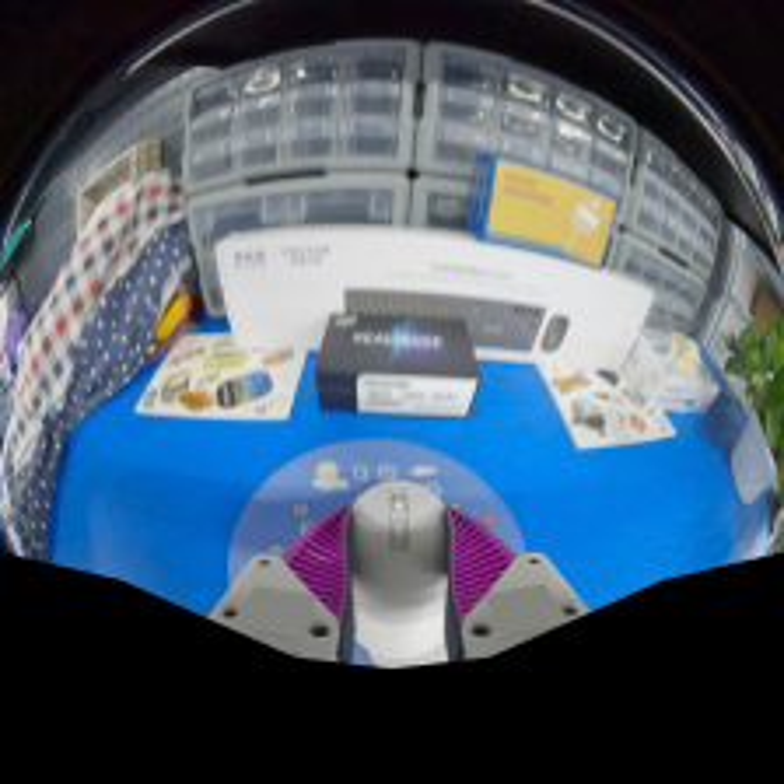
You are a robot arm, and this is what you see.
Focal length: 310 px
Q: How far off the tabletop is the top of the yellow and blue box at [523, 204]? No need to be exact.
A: Roughly 22 cm.
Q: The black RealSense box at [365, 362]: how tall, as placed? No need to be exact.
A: Roughly 5 cm.
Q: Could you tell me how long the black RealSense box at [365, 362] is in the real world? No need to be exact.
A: Roughly 14 cm.
